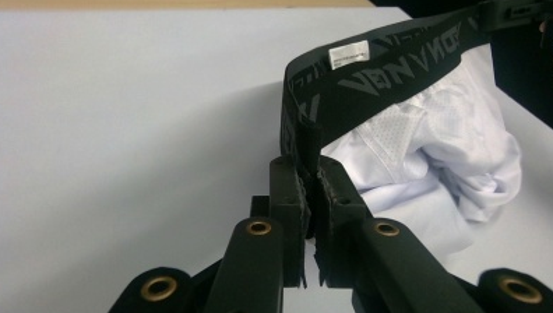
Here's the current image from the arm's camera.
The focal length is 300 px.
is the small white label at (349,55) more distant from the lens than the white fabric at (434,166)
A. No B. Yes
A. No
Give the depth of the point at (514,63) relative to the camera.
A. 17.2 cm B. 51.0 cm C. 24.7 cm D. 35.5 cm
B. 51.0 cm
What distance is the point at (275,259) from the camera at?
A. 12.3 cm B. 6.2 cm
B. 6.2 cm
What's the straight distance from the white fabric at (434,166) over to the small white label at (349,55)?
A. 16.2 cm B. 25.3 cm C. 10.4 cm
C. 10.4 cm
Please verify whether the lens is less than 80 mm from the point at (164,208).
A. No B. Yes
A. No
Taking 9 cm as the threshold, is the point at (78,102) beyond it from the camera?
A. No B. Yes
B. Yes
